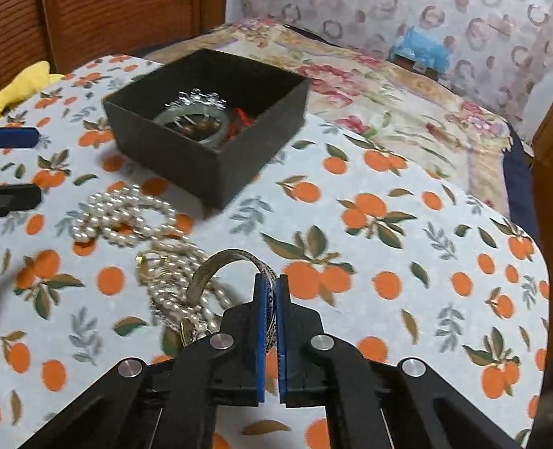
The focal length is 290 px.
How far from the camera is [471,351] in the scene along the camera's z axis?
0.518 ft

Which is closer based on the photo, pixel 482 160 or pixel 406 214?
pixel 406 214

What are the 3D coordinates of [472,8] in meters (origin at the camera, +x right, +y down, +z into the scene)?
(1.215, -1.298, 1.104)

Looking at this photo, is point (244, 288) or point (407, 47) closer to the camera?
point (244, 288)

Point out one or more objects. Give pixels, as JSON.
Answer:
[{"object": "metal bangle", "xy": [220, 272]}]

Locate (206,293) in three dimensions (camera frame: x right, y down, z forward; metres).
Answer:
(-0.042, 0.042, 0.169)

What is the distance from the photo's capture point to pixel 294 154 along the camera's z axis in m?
0.25

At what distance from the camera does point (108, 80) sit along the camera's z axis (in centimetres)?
31.9

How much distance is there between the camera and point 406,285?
0.612ft

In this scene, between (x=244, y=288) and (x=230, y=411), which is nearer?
(x=230, y=411)

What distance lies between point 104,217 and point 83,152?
106mm

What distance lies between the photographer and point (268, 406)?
13.6 centimetres

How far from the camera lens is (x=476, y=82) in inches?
55.32

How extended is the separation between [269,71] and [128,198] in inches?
6.49

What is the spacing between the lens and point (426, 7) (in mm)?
1272

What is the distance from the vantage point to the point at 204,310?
0.16 metres

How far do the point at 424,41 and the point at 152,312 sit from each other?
2.03 meters

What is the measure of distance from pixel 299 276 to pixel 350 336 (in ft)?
0.16
